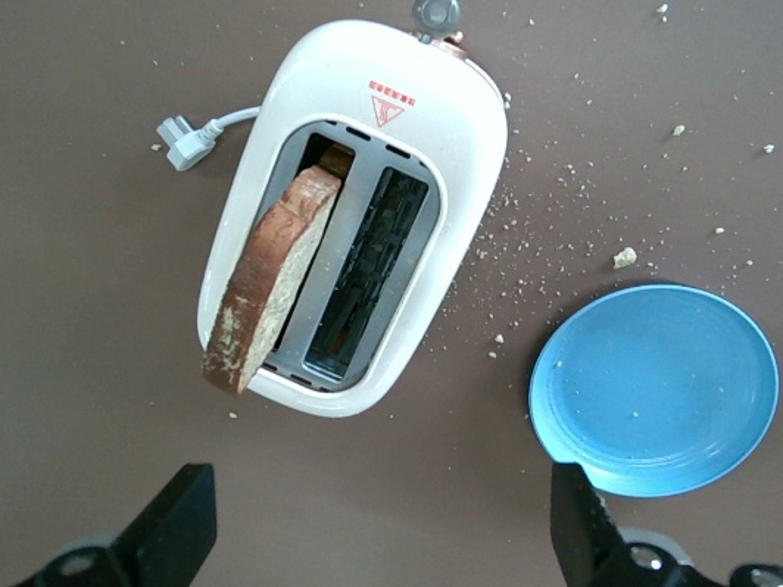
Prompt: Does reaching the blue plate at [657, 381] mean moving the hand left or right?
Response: In this image, the blue plate at [657, 381] sits on the gripper's right.

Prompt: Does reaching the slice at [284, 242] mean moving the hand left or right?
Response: In this image, the slice at [284, 242] sits on the gripper's left.

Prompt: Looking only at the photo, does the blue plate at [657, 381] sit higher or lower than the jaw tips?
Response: In the photo, the blue plate at [657, 381] appears higher than the jaw tips.

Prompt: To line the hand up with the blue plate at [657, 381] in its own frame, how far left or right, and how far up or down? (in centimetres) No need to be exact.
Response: Aligning the claw with the blue plate at [657, 381] in the tool frame takes 21 cm right and 7 cm down.

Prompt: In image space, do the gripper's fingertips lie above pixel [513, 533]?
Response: Yes.

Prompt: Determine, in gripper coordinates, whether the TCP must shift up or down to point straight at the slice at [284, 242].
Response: In the gripper's frame, pointing straight at the slice at [284, 242] requires the gripper to move up.

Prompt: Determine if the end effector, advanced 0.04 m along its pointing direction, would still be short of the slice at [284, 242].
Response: yes

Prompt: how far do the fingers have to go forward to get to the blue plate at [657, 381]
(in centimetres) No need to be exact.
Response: The axial distance from the jaws to the blue plate at [657, 381] is 31 cm.

